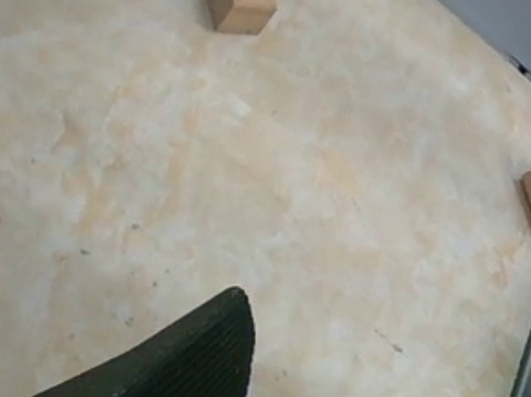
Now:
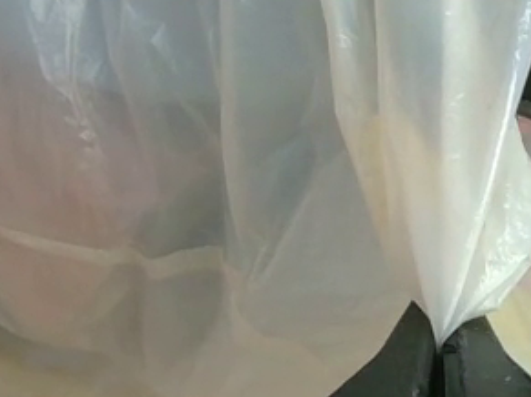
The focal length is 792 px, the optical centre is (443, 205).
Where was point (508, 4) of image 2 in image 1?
out of view
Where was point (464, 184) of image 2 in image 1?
out of view
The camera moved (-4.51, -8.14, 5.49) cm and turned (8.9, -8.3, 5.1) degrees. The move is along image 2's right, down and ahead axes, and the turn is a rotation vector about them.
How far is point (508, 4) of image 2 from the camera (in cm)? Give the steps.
Same point in image 1: out of view, so can't triangulate
Depth: about 14.2 cm
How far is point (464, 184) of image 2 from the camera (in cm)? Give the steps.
Same point in image 1: out of view, so can't triangulate
Depth: about 13.2 cm
